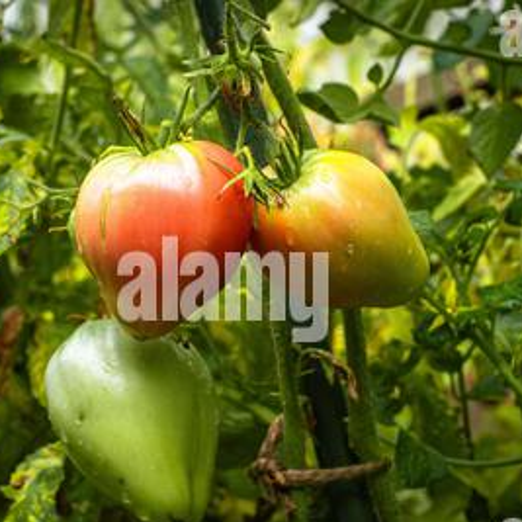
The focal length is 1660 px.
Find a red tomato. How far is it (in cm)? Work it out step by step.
Pixel: (159, 214)
Edge pixels: (100, 288), (227, 151)
Apparent span = sqrt((227 - 100)**2 + (288 - 151)**2) = 187 px
Physical span ~ 7.3 cm
Distance from the camera = focal length * physical span / apparent span = 1660 * 7.3 / 187 = 64.8 cm
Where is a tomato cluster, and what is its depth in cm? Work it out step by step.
Pixel: (167, 380)
Edge pixels: (69, 454), (331, 153)
Apparent span = sqrt((331 - 69)**2 + (454 - 153)**2) = 399 px
Physical span ~ 16.2 cm
Distance from the camera = focal length * physical span / apparent span = 1660 * 16.2 / 399 = 67.4 cm
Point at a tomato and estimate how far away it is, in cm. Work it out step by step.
Pixel: (135, 419)
Edge pixels: (77, 331), (200, 517)
Apparent span = sqrt((200 - 77)**2 + (517 - 331)**2) = 223 px
Physical span ~ 9.5 cm
Distance from the camera = focal length * physical span / apparent span = 1660 * 9.5 / 223 = 70.7 cm
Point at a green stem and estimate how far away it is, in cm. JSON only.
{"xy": [374, 452], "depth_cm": 78.0}
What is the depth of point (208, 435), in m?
0.720
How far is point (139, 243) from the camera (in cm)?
64.5
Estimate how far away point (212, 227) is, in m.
0.643
